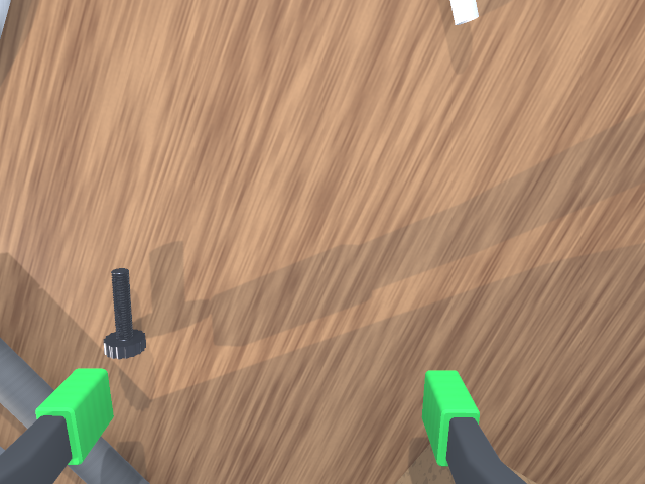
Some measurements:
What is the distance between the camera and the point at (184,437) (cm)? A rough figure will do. 12
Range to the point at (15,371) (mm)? 109
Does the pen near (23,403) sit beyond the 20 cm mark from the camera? no
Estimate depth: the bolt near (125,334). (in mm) 106
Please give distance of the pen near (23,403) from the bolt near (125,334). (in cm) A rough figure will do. 3
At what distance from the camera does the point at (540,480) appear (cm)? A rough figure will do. 12
